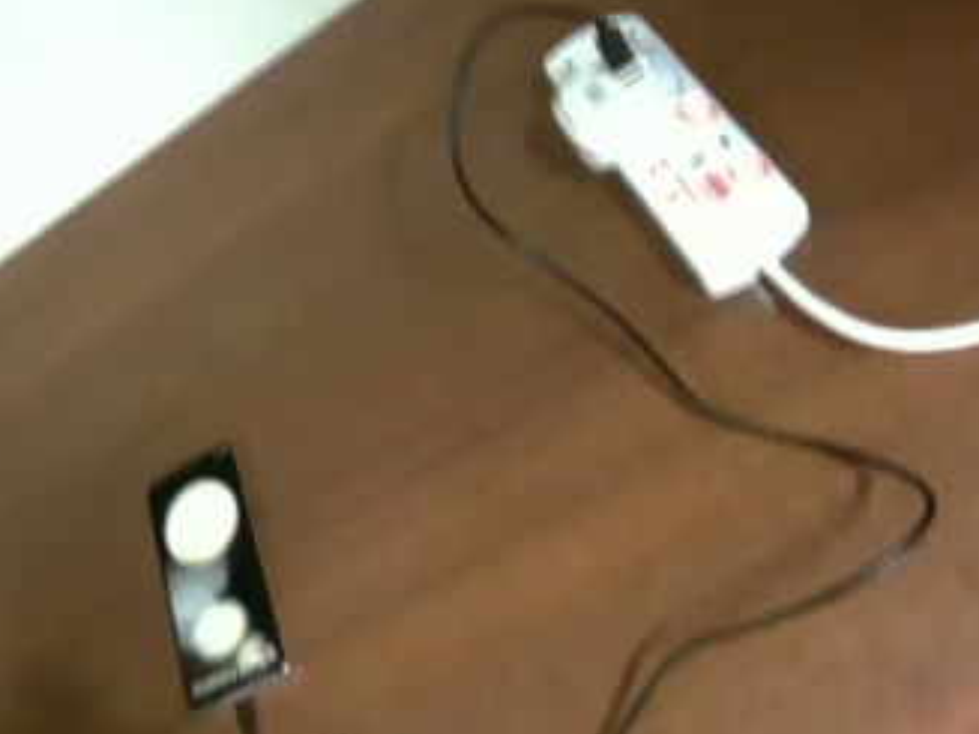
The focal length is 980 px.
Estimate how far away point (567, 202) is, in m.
0.609
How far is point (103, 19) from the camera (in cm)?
72.2
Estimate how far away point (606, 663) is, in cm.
48.5
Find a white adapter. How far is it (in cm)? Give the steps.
Pixel: (642, 118)
Edges: (632, 185), (720, 104)
Size in the image = sqrt((720 - 632)**2 + (185 - 104)**2) = 120 px
Physical size ~ 6.8 cm
Depth = focal length * physical size / size in the image = 980 * 6.8 / 120 = 55.5 cm
